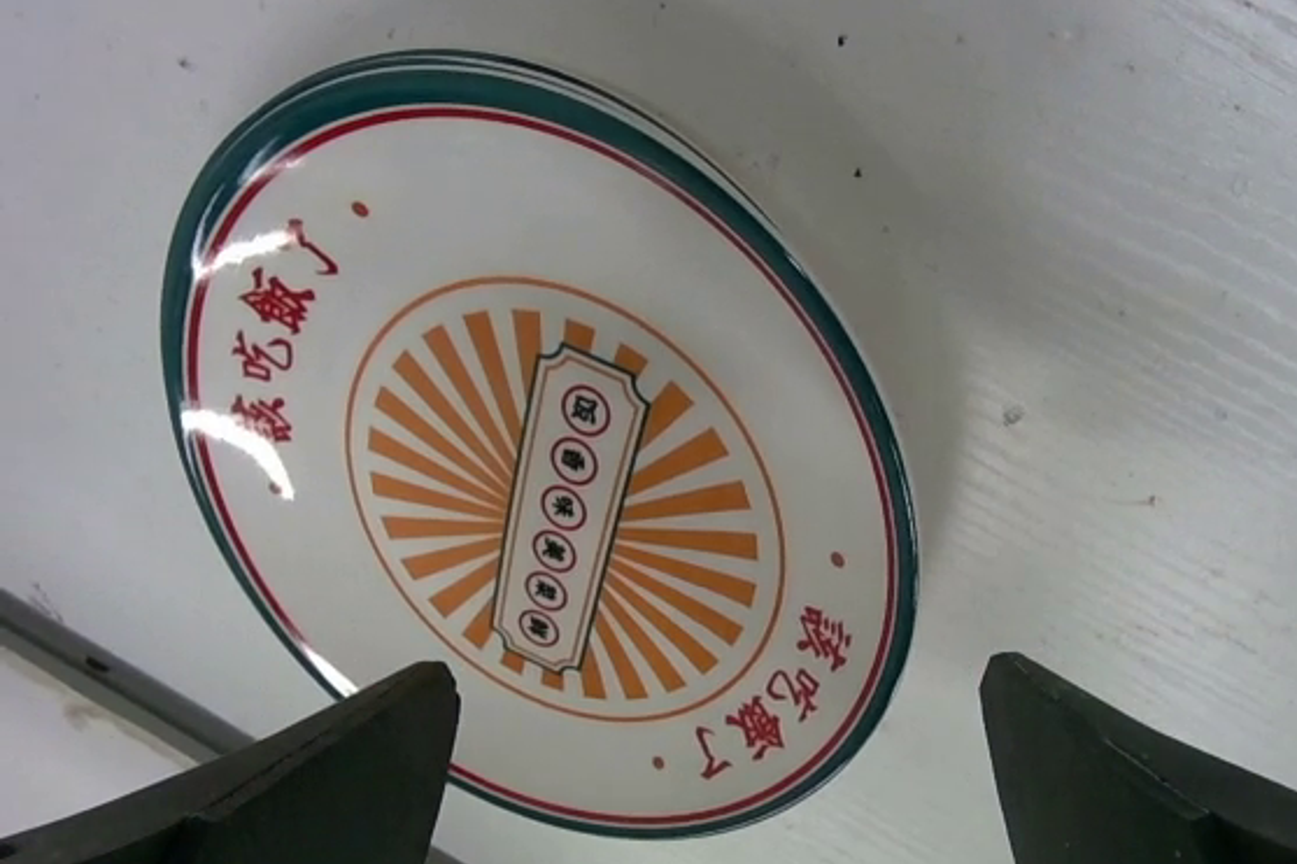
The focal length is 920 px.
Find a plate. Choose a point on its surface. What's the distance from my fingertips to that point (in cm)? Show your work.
Where the fingertips would meet: pixel (717, 675), depth ≈ 14.9 cm
Plate: pixel (525, 411), depth ≈ 19.9 cm
Forward = object depth - fingertip depth = 19.9 - 14.9 = 5.0 cm
Right of the fingertips ≈ -4.3 cm
Down from the fingertips ≈ -5.1 cm
Distance = √(forward² + right² + down²) = √(5.0² + (-4.3)² + (-5.1)²) = 8.3 cm
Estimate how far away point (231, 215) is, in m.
0.187
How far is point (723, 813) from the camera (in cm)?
22.2
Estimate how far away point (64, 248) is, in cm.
23.6
